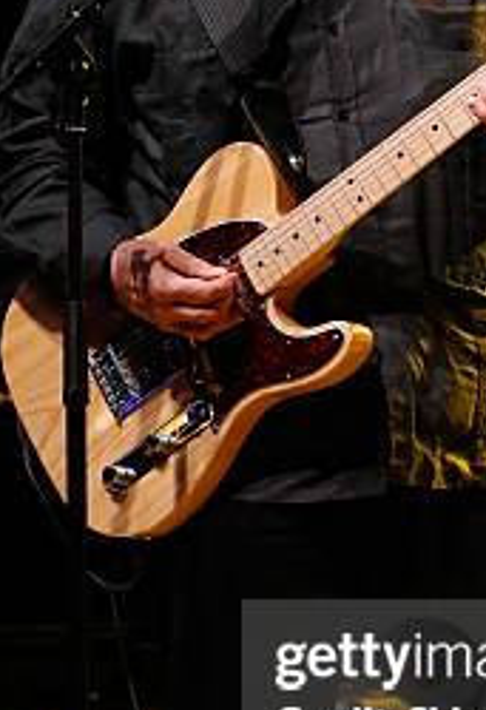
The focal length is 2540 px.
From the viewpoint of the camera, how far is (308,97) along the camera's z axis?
12.2 ft

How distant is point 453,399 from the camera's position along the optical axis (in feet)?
11.8

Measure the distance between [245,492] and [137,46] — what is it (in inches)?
27.0

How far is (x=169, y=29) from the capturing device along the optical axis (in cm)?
376

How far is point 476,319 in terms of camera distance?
3677 millimetres

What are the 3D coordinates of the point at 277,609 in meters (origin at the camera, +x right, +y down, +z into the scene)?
(0.05, 0.36, 3.64)

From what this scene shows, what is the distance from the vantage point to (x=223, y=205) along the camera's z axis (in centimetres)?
362

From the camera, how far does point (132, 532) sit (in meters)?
3.69

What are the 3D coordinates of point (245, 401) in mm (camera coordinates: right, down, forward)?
(4, 66, 3560)

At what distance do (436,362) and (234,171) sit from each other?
0.40m

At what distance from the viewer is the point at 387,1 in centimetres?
373

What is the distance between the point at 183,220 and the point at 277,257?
0.61 ft

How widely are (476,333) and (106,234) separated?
0.55m

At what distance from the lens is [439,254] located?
365cm

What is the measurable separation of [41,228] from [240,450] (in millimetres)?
442

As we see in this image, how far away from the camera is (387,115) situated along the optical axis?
3.68 meters

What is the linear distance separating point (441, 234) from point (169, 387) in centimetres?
45

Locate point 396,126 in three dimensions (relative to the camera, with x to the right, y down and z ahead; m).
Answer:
(0.22, -0.33, 3.68)
